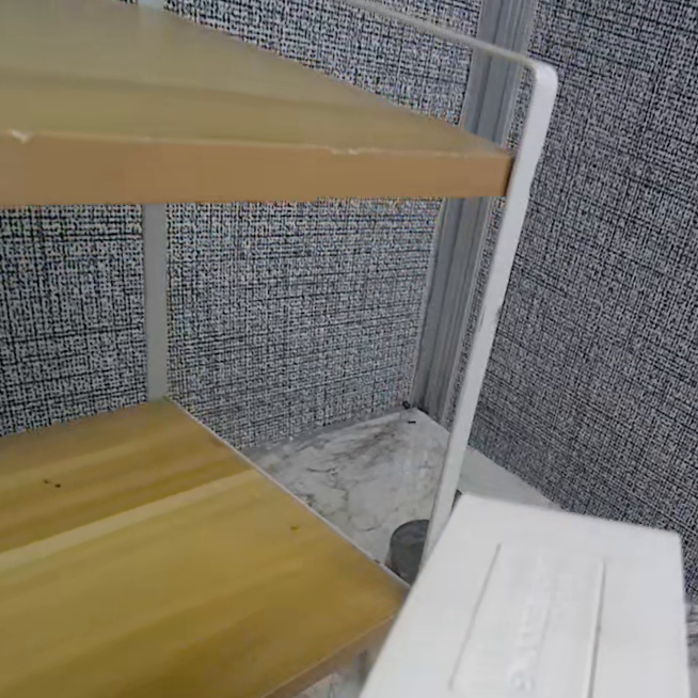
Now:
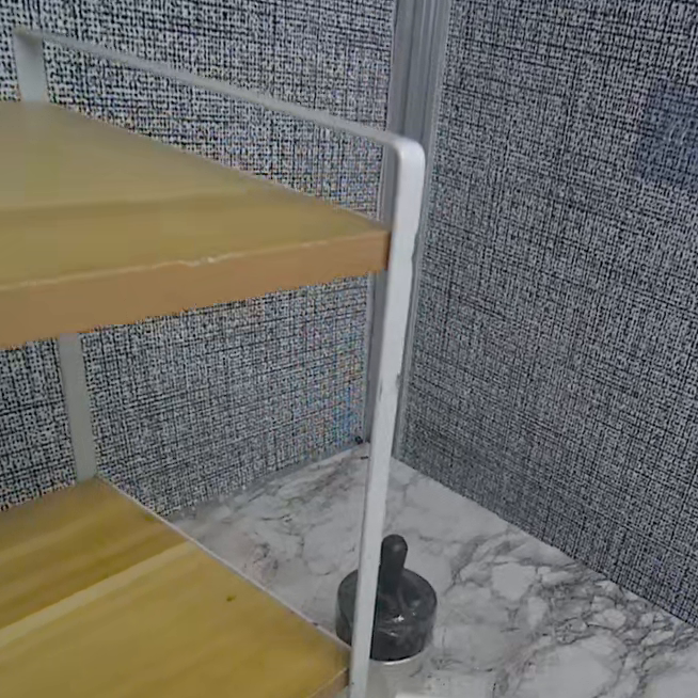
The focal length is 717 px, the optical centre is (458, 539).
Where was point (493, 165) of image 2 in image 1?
[571, 138]
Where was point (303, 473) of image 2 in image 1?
[350, 430]
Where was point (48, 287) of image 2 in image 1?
[206, 148]
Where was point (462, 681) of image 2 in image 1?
hidden
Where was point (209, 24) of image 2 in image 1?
out of view
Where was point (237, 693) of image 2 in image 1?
[300, 616]
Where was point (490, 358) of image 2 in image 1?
[547, 334]
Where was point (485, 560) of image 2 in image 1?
hidden
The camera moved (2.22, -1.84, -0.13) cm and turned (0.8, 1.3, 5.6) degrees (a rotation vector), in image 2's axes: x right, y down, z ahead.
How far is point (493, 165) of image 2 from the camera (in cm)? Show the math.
Match in image 1: (571, 138)
Lens distortion: small, but non-square pixels can throw off triangulation
Estimated depth ≈ 69.0 cm
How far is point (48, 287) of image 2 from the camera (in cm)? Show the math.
Match in image 1: (206, 148)
Lens distortion: small, but non-square pixels can throw off triangulation
Estimated depth ≈ 14.5 cm
